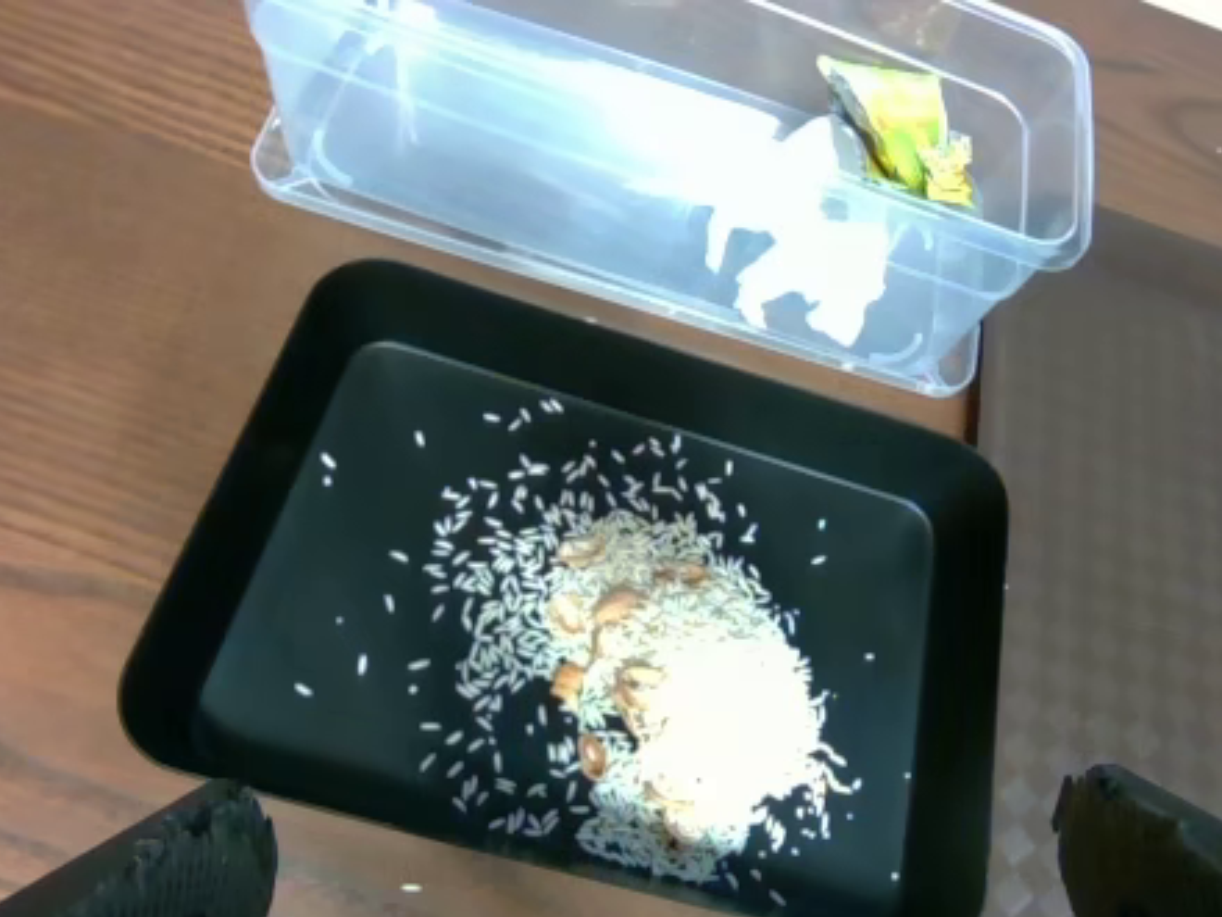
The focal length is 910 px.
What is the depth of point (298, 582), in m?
0.314
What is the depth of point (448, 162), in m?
0.342
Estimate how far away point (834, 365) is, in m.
0.401
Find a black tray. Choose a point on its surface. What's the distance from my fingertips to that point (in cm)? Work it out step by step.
Where the fingertips would meet: at (648, 822), depth ≈ 9.5 cm
Black tray: at (417, 351), depth ≈ 35.9 cm
Forward = object depth − fingertip depth = 35.9 − 9.5 = 26.4 cm
Right of the fingertips ≈ -9.4 cm
Down from the fingertips ≈ -9.4 cm
Distance = √(forward² + right² + down²) = √(26.4² + (-9.4)² + (-9.4)²) = 29.6 cm
